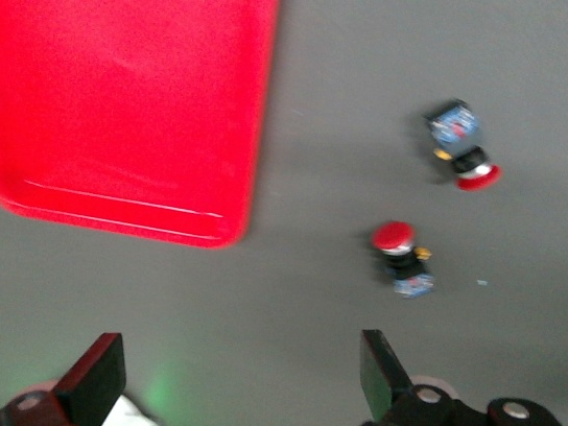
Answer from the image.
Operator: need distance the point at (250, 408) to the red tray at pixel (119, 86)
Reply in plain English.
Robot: As the crow flies, the point at (250, 408) to the red tray at pixel (119, 86) is 0.440 m.
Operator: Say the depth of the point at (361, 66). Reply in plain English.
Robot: The distance from the camera to the point at (361, 66) is 0.358 m.
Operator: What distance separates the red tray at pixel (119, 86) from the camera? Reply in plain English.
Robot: The red tray at pixel (119, 86) has a depth from the camera of 0.373 m.
